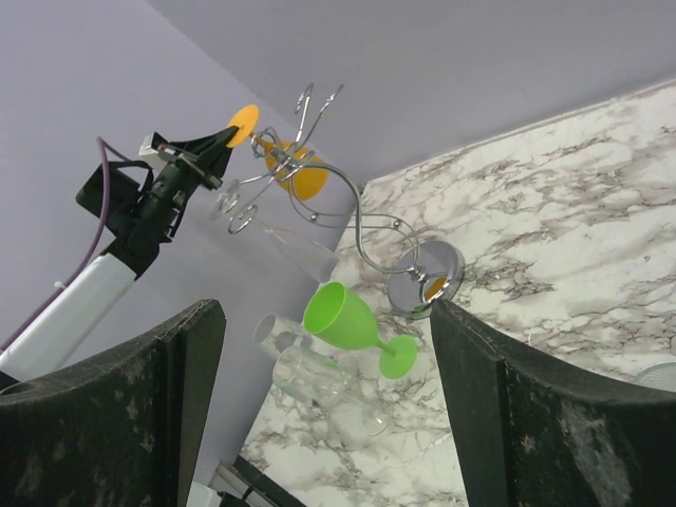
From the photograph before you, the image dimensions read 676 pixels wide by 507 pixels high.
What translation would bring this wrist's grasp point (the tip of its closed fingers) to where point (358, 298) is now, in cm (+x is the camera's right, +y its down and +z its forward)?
(3.0, 3.9, 43.5)

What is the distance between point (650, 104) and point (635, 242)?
239 mm

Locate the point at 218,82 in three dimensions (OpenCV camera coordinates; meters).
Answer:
(-0.274, -0.387, 0.916)

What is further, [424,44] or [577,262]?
[424,44]

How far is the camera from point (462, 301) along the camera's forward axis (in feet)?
2.058

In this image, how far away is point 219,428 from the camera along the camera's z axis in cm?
84.9

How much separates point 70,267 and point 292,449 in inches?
19.74

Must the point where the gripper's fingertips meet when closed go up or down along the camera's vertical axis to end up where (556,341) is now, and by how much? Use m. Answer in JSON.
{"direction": "down", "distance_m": 0.081}

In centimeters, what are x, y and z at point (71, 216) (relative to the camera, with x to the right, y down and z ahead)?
(-47.8, -7.2, 72.6)

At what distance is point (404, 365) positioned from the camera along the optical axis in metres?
0.638

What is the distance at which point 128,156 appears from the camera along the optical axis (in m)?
0.794

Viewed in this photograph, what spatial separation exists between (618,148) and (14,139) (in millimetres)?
947

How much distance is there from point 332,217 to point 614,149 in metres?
0.639

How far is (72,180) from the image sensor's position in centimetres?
73.3

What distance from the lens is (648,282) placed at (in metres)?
0.449

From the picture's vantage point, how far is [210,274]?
866mm

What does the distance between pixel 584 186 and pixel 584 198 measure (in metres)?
0.021

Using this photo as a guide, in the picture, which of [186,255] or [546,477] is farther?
[186,255]

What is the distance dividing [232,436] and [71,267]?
458mm

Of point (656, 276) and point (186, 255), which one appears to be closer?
point (656, 276)

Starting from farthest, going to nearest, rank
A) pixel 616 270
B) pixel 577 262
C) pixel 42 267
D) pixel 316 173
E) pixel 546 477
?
pixel 42 267 → pixel 316 173 → pixel 577 262 → pixel 616 270 → pixel 546 477

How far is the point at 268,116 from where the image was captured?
98.6 cm

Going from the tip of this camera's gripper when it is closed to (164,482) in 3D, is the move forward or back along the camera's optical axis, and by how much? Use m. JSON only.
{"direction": "back", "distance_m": 0.050}

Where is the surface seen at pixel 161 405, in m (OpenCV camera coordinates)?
(-0.043, 0.035, 0.098)

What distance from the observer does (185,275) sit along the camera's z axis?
0.835 meters

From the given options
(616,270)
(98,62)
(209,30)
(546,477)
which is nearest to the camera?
(546,477)

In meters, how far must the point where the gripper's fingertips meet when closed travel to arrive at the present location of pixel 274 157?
0.449
